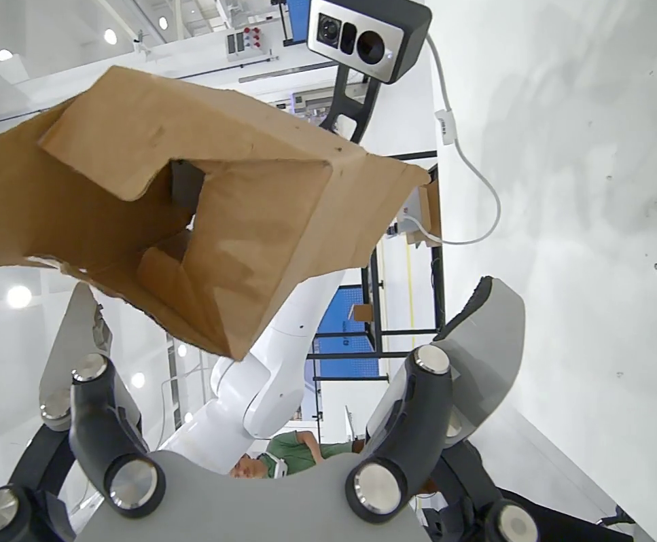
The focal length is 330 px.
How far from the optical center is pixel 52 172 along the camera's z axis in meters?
0.09

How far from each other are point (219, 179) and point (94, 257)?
61 mm

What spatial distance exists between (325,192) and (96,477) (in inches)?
3.36

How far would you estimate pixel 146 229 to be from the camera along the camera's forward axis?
12.5cm

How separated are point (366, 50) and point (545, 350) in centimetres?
28.4

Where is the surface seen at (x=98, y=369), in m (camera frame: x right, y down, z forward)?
(-0.060, 0.026, 0.076)

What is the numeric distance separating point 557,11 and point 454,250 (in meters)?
0.31

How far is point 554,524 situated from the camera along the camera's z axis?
740 mm

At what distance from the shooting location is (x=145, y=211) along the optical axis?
0.397ft

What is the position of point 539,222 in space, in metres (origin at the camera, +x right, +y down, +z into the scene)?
(0.177, -0.041, 0.303)

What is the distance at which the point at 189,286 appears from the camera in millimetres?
116

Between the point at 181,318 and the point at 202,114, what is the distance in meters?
0.07

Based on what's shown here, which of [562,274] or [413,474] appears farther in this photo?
[562,274]

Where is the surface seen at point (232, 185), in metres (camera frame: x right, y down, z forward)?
(-0.031, -0.026, 0.097)

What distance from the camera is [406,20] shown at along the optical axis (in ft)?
0.56

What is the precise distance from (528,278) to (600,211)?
0.11 meters

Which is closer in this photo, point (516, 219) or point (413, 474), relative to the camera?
point (413, 474)

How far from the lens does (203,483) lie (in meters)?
0.06

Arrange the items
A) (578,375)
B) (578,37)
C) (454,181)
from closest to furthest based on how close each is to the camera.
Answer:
(578,37), (578,375), (454,181)

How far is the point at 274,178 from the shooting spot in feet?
0.31

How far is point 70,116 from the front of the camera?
0.08m

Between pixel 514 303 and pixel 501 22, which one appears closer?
pixel 514 303

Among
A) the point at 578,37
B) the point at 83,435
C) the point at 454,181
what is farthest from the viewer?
the point at 454,181
